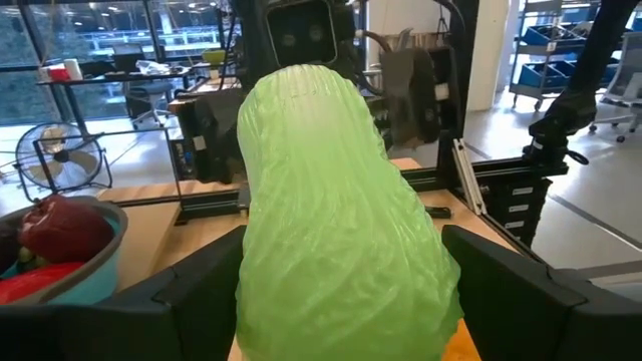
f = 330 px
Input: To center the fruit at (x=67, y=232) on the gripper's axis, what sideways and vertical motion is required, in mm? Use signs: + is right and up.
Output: -279, -108
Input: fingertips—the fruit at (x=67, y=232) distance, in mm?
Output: 361
